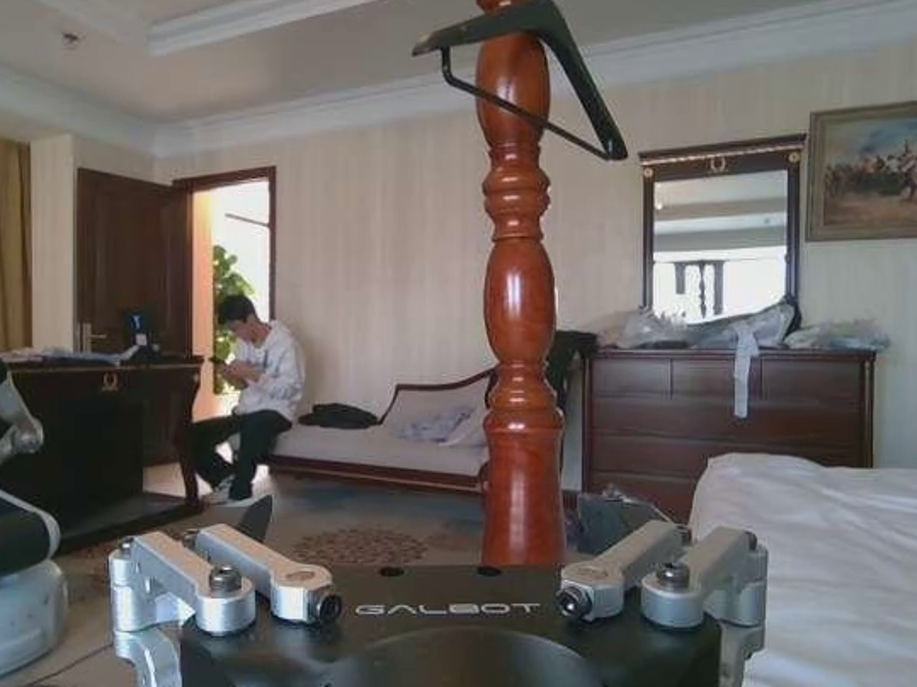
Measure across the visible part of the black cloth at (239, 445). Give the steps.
Physical size ≈ 39.2 cm
Endpoints: (201, 422), (260, 459)
Size in pixels = √((260 - 201)² + (459 - 422)²) = 70 px
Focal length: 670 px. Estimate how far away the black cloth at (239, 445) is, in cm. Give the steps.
Depth = focal length × physical size / size in pixels = 670 × 39.2 / 70 = 375.2 cm
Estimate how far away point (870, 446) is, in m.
2.71
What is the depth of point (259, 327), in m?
3.71
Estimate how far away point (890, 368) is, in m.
3.06
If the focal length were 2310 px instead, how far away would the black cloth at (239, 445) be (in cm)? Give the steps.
Depth = focal length × physical size / size in pixels = 2310 × 39.2 / 70 = 1293.6 cm
